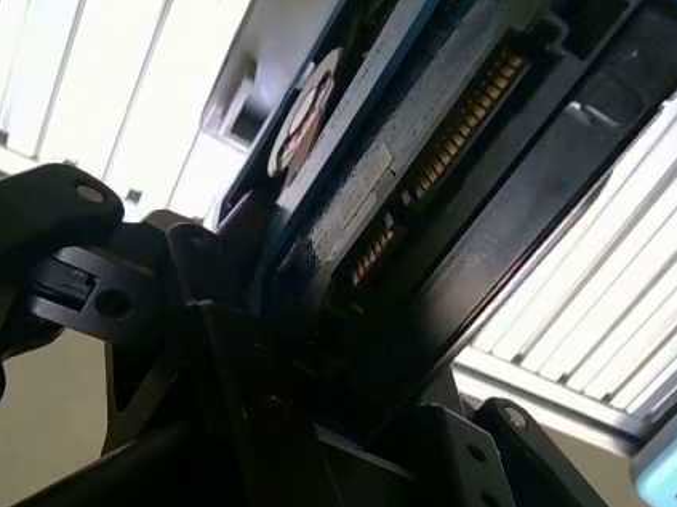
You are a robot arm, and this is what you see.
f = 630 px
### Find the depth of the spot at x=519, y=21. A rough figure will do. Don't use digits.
Four inches.

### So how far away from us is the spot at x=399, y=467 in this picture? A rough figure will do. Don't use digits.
Four inches.

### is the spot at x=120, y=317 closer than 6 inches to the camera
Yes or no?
Yes.

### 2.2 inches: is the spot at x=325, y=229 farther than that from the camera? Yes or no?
Yes.

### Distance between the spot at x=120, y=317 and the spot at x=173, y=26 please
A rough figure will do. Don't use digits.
Ten inches.

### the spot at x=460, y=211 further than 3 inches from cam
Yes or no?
Yes.

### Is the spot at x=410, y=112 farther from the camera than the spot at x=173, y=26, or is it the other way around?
The spot at x=173, y=26.

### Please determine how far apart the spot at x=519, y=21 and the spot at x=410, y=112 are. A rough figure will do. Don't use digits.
One inch.

